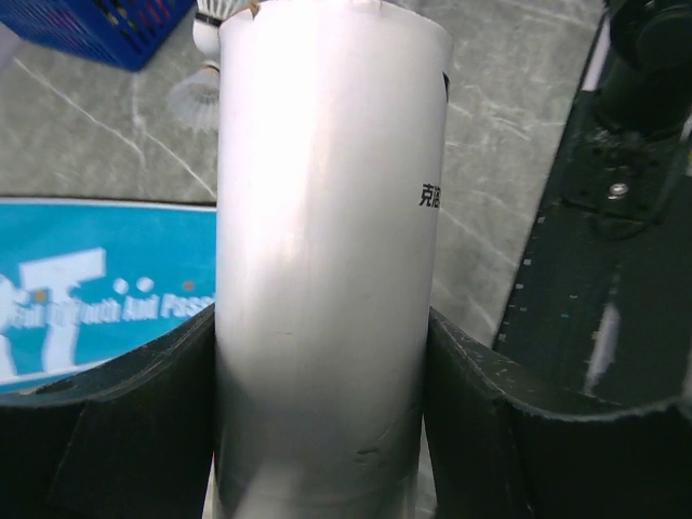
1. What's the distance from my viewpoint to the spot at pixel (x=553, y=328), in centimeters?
30 centimeters
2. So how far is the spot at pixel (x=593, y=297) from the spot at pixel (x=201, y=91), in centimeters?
44 centimeters
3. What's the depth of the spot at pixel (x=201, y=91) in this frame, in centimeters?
47 centimeters
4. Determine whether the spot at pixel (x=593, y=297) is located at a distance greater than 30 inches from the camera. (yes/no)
No
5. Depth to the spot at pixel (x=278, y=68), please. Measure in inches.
4 inches
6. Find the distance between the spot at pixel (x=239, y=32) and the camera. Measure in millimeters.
95 millimeters
